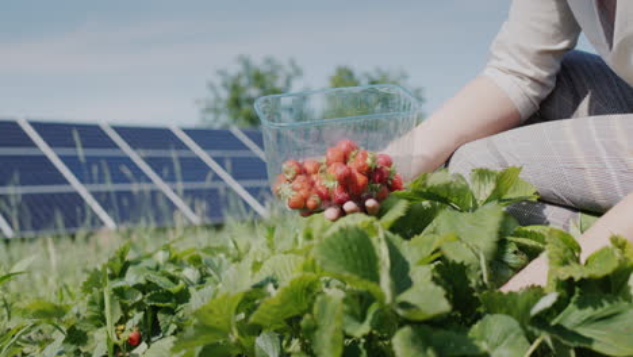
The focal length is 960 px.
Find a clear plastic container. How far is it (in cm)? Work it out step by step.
Pixel: (338, 123)
Endpoints: (263, 127), (418, 118)
Apparent span = sqrt((418 - 263)^2 + (127 - 118)^2) = 155 px
Physical span ≈ 20.1 cm
Depth = focal length * physical span / apparent span = 960 * 20.1 / 155 = 124.5 cm
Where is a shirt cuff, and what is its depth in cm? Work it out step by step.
Pixel: (511, 92)
Endpoints: (488, 66), (532, 114)
Apparent span = sqrt((532 - 488)^2 + (114 - 66)^2) = 65 px
Physical span ≈ 9.4 cm
Depth = focal length * physical span / apparent span = 960 * 9.4 / 65 = 138.8 cm
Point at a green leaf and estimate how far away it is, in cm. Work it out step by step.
Pixel: (346, 265)
Endpoints: (326, 237), (383, 294)
Apparent span = sqrt((383 - 326)^2 + (294 - 237)^2) = 81 px
Physical span ≈ 7.4 cm
Depth = focal length * physical span / apparent span = 960 * 7.4 / 81 = 87.7 cm
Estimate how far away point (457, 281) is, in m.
0.954
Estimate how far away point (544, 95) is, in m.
1.422
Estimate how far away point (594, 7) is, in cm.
126.9
